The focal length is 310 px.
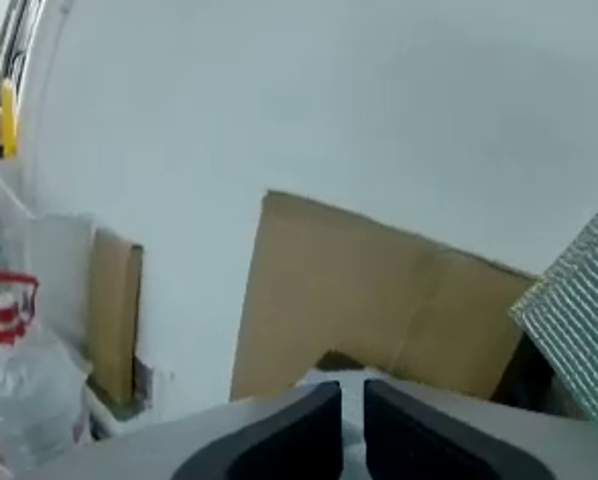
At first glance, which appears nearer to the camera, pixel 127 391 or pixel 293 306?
pixel 293 306

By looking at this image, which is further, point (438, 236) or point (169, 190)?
point (169, 190)

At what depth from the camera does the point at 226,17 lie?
0.56 meters

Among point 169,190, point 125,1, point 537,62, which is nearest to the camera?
point 537,62

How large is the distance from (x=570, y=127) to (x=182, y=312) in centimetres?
78.0

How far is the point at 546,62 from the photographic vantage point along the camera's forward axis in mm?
307

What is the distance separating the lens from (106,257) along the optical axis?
0.76 meters

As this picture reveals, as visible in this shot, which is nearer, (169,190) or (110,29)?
(169,190)

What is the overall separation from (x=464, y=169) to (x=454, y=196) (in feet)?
0.13

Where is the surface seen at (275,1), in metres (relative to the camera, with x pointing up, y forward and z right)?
(0.456, 0.503, -0.057)

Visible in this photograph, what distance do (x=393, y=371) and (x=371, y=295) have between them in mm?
122

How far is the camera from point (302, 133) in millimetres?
495

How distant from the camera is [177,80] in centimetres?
62.9

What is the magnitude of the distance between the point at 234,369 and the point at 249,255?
0.757ft

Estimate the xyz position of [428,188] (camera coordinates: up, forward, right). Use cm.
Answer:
(7.5, 40.8, 18.3)

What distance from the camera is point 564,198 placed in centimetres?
31.7

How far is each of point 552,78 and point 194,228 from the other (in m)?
0.67

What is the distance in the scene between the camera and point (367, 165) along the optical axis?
44.8cm

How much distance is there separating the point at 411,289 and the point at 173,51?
718 millimetres

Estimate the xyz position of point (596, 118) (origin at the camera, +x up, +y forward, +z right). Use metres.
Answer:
(0.166, 0.281, 0.394)

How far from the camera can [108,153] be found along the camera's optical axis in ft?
2.53

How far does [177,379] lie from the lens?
690 millimetres

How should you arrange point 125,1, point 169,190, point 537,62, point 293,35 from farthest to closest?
point 125,1, point 169,190, point 293,35, point 537,62
